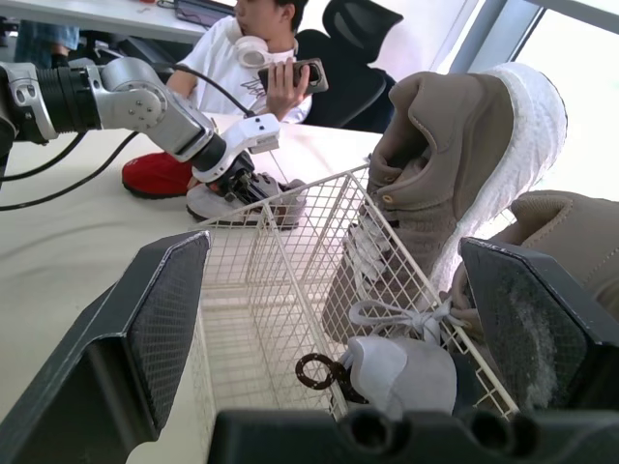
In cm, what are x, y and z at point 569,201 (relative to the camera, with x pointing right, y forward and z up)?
(11.7, 16.9, 1.3)

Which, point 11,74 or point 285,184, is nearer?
point 11,74

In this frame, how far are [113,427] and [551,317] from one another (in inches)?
3.07

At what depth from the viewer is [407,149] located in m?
0.292

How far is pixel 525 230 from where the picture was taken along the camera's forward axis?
7.48 inches

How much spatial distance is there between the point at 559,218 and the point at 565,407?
0.421 feet

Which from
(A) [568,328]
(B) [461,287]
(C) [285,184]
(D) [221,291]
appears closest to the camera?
(A) [568,328]

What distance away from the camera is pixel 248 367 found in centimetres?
35.8

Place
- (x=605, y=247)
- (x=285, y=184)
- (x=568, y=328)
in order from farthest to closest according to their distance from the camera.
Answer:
(x=285, y=184)
(x=605, y=247)
(x=568, y=328)

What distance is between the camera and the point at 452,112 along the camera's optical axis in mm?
255

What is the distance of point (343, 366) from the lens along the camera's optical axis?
211 millimetres

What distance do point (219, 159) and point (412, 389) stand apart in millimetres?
329

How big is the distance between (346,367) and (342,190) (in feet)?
0.579

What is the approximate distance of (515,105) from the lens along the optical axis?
0.249m

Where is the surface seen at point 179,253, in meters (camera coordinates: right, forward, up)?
(-0.028, 0.080, -0.005)

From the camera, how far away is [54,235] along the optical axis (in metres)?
0.410

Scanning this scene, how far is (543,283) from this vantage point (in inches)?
2.78

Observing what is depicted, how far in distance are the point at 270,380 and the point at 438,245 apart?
200 mm

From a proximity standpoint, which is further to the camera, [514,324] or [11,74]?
[11,74]

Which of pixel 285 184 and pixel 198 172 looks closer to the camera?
pixel 198 172

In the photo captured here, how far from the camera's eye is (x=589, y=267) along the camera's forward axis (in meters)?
0.158

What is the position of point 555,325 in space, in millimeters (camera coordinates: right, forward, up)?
(43, 66, -17)

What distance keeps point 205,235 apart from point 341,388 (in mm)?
148
